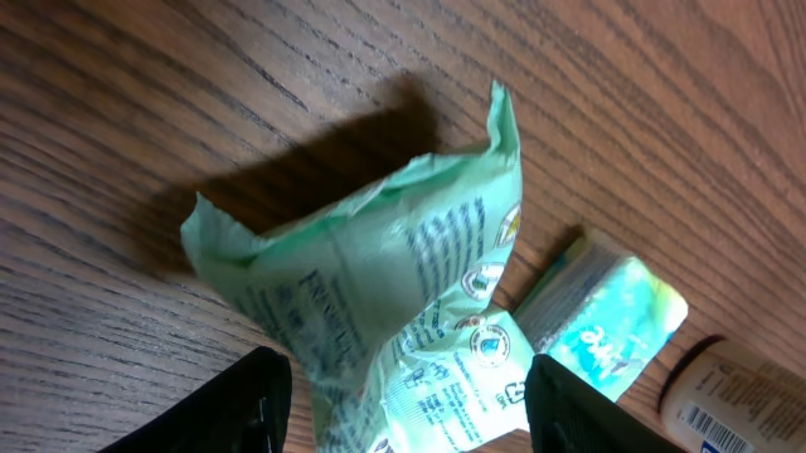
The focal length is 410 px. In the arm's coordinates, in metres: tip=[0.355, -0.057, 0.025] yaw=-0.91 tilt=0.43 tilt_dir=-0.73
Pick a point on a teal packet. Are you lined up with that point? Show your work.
Teal packet: at (600, 315)
Spot straight below the gripper: (352, 296)
Error right in the image ≈ 0.078 m
Error up in the image ≈ -0.011 m
Image right, in the arm's axes = (cos(yaw), sin(yaw)) = (cos(-0.91), sin(-0.91)) = (0.614, -0.790)
Image up, in the arm's axes = (-sin(yaw), cos(yaw)) = (0.790, 0.614)
Move = error right * image right + error up * image up = 0.078 * (0.614, -0.790) + (-0.011) * (0.790, 0.614) = (0.039, -0.068) m
Goal = tip + move = (0.355, -0.057) + (0.039, -0.068) = (0.394, -0.125) m
Length of the move = sqrt(0.039^2 + (-0.068)^2) = 0.078 m
Lined up (within 0.02 m)? 0.078 >= 0.02, so no
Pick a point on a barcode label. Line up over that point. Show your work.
Barcode label: at (720, 436)
Spot straight below the gripper: (352, 296)
Error right in the image ≈ 0.184 m
Error up in the image ≈ -0.110 m
Image right, in the arm's axes = (cos(yaw), sin(yaw)) = (cos(-0.91), sin(-0.91)) = (0.614, -0.790)
Image up, in the arm's axes = (-sin(yaw), cos(yaw)) = (0.790, 0.614)
Move = error right * image right + error up * image up = 0.184 * (0.614, -0.790) + (-0.110) * (0.790, 0.614) = (0.026, -0.213) m
Goal = tip + move = (0.355, -0.057) + (0.026, -0.213) = (0.381, -0.270) m
Length of the move = sqrt(0.026^2 + (-0.213)^2) = 0.215 m
Already lined up (within 0.02 m)? 0.215 >= 0.02, so no
